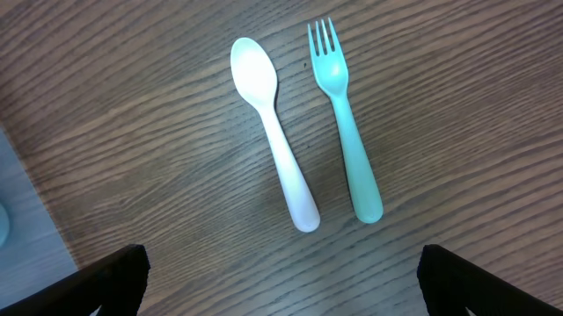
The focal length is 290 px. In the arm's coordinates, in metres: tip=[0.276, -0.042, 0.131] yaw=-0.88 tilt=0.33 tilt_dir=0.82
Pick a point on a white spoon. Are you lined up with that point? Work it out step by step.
White spoon: at (255, 77)
Going straight down, the gripper lands at: (287, 183)
Error right in the image ≈ -0.025 m
Error up in the image ≈ 0.081 m
Image right, in the arm's axes = (cos(yaw), sin(yaw)) = (cos(-0.88), sin(-0.88)) = (0.637, -0.771)
Image up, in the arm's axes = (-sin(yaw), cos(yaw)) = (0.771, 0.637)
Move = error right × image right + error up × image up = -0.025 × (0.637, -0.771) + 0.081 × (0.771, 0.637) = (0.047, 0.071) m
Target = tip + move = (0.276, -0.042) + (0.047, 0.071) = (0.323, 0.029) m
Distance to move = √(0.047² + 0.071²) = 0.085 m
Lined up (within 0.02 m)? 0.085 ≥ 0.02, so no
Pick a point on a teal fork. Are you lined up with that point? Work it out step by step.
Teal fork: at (329, 62)
Going straight down, the gripper lands at: (287, 183)
Error right in the image ≈ 0.032 m
Error up in the image ≈ 0.093 m
Image right, in the arm's axes = (cos(yaw), sin(yaw)) = (cos(-0.88), sin(-0.88)) = (0.637, -0.771)
Image up, in the arm's axes = (-sin(yaw), cos(yaw)) = (0.771, 0.637)
Move = error right × image right + error up × image up = 0.032 × (0.637, -0.771) + 0.093 × (0.771, 0.637) = (0.092, 0.035) m
Target = tip + move = (0.276, -0.042) + (0.092, 0.035) = (0.368, -0.007) m
Distance to move = √(0.092² + 0.035²) = 0.098 m
Lined up (within 0.02 m)? 0.098 ≥ 0.02, so no
